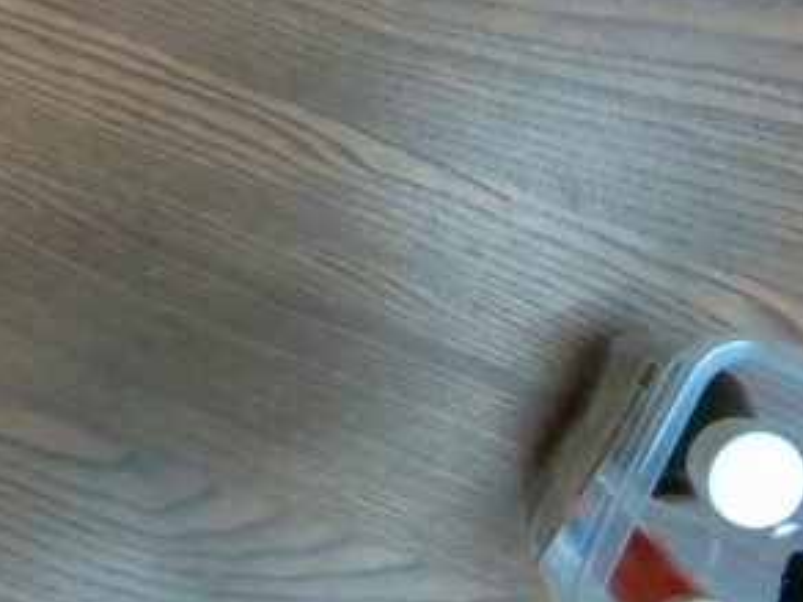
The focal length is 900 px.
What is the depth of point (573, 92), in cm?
37.0
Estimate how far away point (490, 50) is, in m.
0.369
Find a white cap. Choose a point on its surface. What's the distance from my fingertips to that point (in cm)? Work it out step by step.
Where the fingertips would meet: pixel (337, 583), depth ≈ 9.5 cm
White cap: pixel (746, 468), depth ≈ 26.5 cm
Forward = object depth - fingertip depth = 26.5 - 9.5 = 17.0 cm
Right of the fingertips ≈ 12.0 cm
Down from the fingertips ≈ 2.6 cm
Distance = sqrt(forward^2 + right^2 + down^2) = sqrt(17.0^2 + 12.0^2 + 2.6^2) = 21.0 cm
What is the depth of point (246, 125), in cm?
36.9
